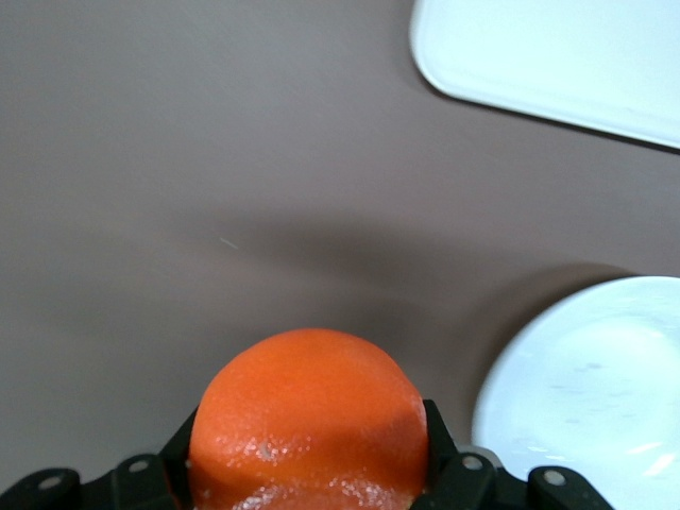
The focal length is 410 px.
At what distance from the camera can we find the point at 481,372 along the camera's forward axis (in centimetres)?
33.8

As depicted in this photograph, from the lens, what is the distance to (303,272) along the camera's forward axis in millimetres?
304

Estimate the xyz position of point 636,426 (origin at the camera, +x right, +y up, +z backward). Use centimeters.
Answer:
(24.5, -14.0, -34.1)

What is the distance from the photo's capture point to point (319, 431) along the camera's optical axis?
110 millimetres

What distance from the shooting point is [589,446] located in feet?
1.134

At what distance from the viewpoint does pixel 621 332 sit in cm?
31.9

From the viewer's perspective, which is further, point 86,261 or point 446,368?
point 446,368

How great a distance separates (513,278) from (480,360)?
0.072 m

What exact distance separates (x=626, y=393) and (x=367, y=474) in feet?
1.050

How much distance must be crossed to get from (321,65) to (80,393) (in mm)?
303

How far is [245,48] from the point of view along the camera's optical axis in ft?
0.860

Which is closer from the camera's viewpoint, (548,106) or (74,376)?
(548,106)

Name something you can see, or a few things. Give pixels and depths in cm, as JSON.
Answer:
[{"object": "plate", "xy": [595, 394], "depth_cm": 33.3}]

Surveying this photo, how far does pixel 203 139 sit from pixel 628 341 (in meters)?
0.353

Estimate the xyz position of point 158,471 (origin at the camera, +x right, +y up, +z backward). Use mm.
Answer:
(-49, -56, -108)

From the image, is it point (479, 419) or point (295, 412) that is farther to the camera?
point (479, 419)

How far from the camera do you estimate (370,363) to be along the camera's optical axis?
0.129m

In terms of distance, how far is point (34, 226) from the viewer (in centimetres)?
28.2
